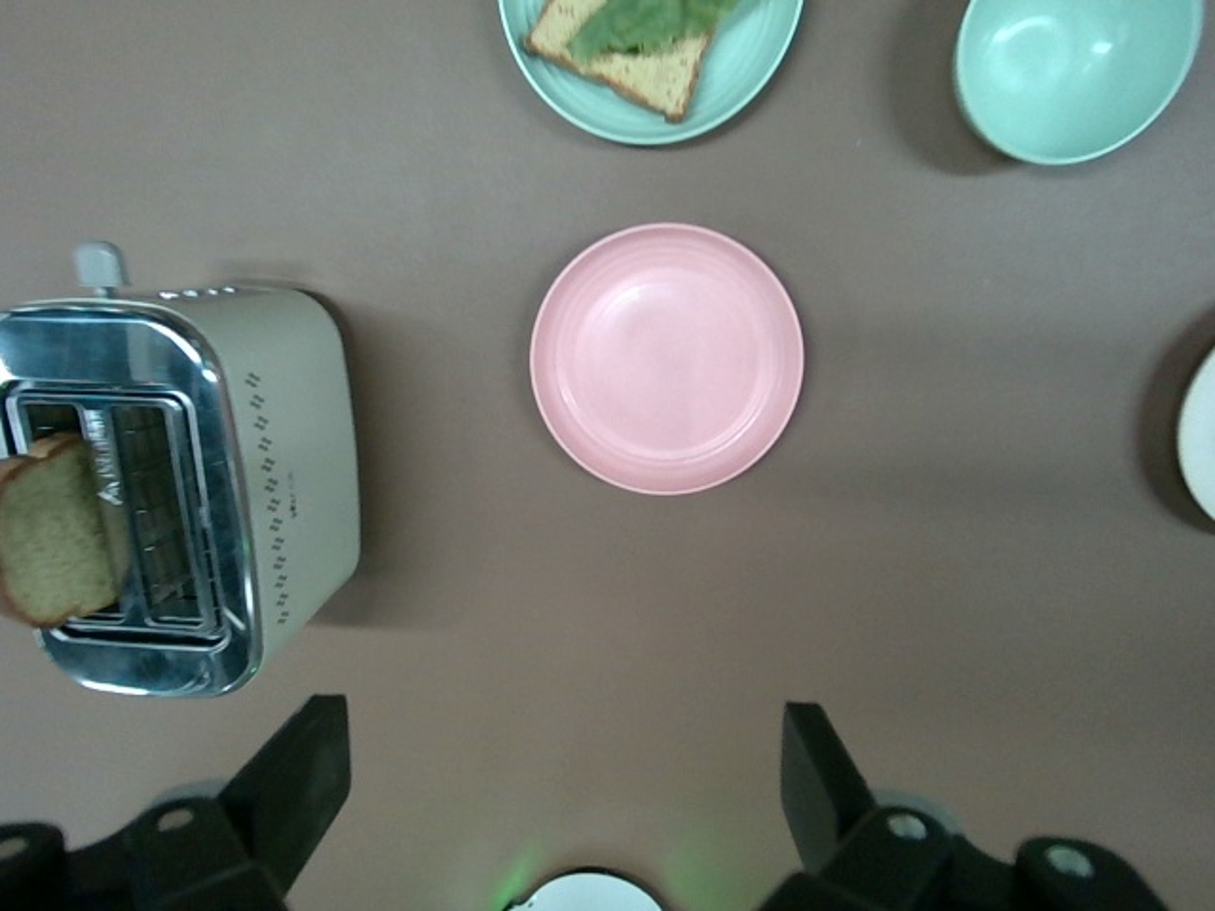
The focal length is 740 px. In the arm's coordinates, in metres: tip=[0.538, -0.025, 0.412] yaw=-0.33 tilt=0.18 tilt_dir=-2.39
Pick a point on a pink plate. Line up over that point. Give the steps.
Pink plate: at (667, 357)
Going straight down, the gripper lands at: (645, 410)
Offset right in the image ≈ 0.017 m
Offset up in the image ≈ 0.041 m
Image right, in the arm's axes = (cos(yaw), sin(yaw)) = (cos(-0.33), sin(-0.33)) = (0.946, -0.324)
Image up, in the arm's axes = (-sin(yaw), cos(yaw)) = (0.324, 0.946)
Move = offset right × image right + offset up × image up = 0.017 × (0.946, -0.324) + 0.041 × (0.324, 0.946) = (0.029, 0.033) m
Goal = tip + move = (0.538, -0.025) + (0.029, 0.033) = (0.567, 0.008) m
Length of the move = √(0.029² + 0.033²) = 0.044 m
Lined up to begin with (within 0.02 m)? 0.044 ≥ 0.02, so no
